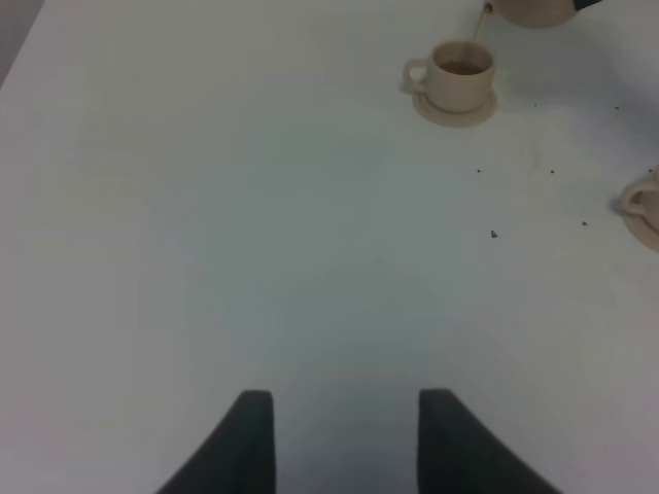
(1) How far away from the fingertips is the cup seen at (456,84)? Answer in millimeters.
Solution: Roughly 438 mm
